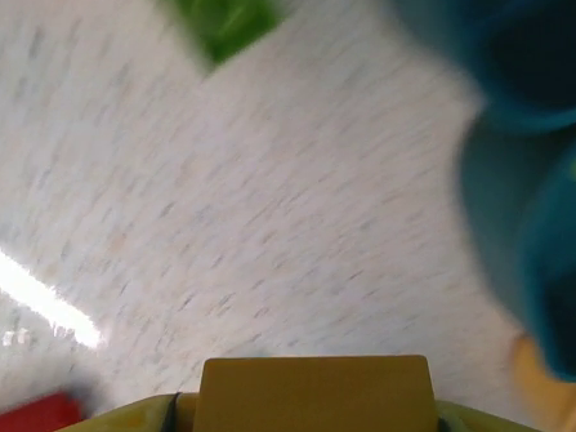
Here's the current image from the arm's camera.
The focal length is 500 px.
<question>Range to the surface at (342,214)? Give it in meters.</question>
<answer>Approx. 0.235 meters</answer>
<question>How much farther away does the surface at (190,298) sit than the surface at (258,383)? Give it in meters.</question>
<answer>Approx. 0.141 meters</answer>
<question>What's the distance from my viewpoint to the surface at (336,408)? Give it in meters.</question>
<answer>Approx. 0.080 meters</answer>
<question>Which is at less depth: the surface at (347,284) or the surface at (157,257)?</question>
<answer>The surface at (157,257)</answer>
